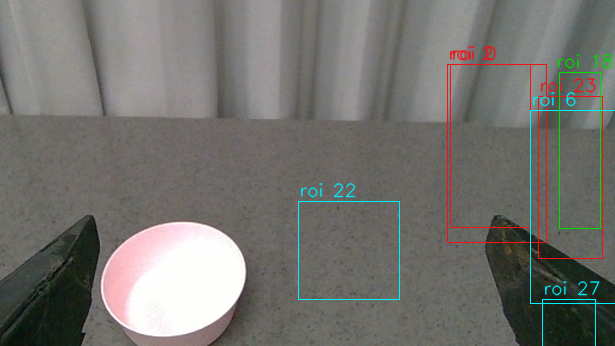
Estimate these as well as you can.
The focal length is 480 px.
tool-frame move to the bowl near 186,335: 2.1 in left / 9.8 in down / 6.0 in forward
